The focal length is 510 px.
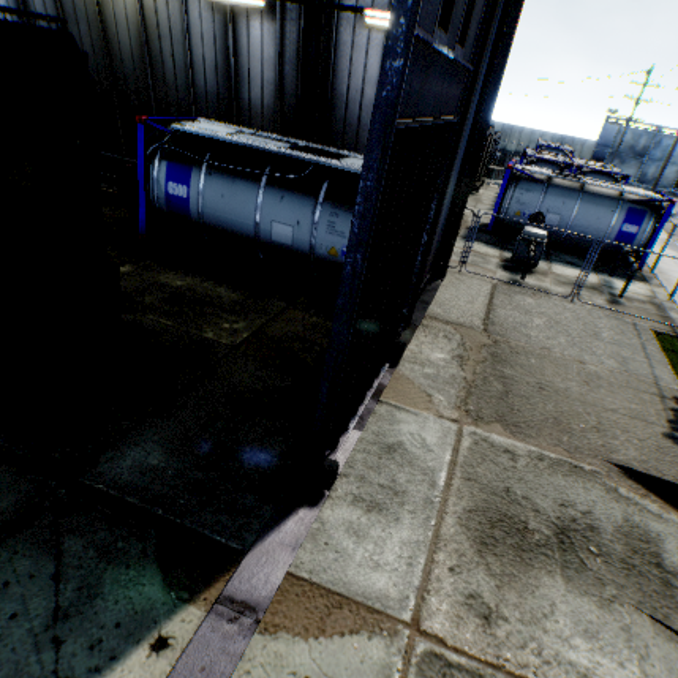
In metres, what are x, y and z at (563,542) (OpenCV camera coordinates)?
(2.92, 2.69, 6.51)

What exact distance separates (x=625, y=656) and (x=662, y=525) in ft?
9.90

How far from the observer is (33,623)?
432cm

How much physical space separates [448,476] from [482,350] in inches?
190

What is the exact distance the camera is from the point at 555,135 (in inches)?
2550

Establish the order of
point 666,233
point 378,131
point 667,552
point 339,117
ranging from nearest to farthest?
point 378,131 → point 667,552 → point 339,117 → point 666,233

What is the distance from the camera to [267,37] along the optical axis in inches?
553

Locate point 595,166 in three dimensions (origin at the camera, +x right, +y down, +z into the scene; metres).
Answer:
(15.40, -10.20, 32.25)

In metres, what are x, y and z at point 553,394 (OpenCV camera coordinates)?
(4.27, 1.16, 10.20)

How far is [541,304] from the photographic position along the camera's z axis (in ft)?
49.6

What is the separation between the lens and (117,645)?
4283 millimetres

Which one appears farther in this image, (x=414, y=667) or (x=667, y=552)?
(x=667, y=552)

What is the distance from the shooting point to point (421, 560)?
581 cm

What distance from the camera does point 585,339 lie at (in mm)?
13230

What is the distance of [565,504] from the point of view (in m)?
7.20

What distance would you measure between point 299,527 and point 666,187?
72.0m

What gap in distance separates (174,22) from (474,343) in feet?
39.6

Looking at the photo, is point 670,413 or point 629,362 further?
point 629,362

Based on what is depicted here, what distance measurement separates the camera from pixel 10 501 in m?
5.46

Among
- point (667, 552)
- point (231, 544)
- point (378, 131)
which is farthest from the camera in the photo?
point (667, 552)

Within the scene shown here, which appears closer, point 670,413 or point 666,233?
point 670,413

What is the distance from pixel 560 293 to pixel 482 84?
8433 millimetres

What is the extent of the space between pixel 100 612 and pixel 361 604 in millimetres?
2589
